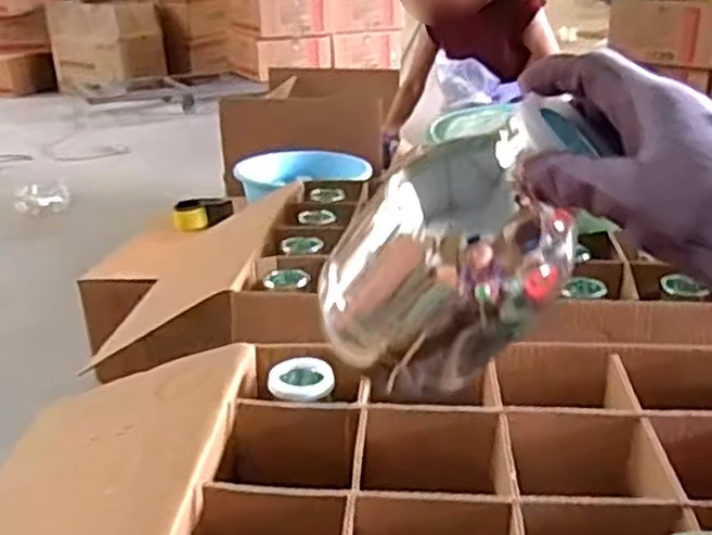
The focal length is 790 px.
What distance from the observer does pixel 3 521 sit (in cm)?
65.2

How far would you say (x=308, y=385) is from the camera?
2.245 ft

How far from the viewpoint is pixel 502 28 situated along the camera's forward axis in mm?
2560

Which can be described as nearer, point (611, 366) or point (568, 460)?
point (568, 460)

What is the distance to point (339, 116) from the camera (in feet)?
8.151

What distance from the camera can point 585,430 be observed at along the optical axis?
61.7cm

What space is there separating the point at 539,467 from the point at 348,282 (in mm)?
271

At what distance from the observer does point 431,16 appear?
2.687m

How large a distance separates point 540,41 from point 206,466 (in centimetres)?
219.7

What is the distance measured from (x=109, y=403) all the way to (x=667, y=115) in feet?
1.788

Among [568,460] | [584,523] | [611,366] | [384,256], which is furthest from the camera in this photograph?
[611,366]

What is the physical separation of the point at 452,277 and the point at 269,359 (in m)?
0.374

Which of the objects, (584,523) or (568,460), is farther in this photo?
(568,460)

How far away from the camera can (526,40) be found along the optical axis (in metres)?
2.549

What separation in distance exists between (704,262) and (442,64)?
7.347 feet

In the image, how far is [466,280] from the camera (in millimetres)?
404

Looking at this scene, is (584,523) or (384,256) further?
(584,523)

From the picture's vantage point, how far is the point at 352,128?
249.8cm

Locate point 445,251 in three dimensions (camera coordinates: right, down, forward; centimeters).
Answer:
(4.6, -0.8, 39.7)

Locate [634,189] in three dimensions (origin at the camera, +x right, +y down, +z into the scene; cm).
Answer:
(11.0, -3.0, 31.3)

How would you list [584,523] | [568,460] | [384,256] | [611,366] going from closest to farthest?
1. [384,256]
2. [584,523]
3. [568,460]
4. [611,366]

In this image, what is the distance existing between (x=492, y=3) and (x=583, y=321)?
1.960 metres

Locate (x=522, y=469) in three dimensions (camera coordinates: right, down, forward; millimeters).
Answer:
(131, 157, 601)
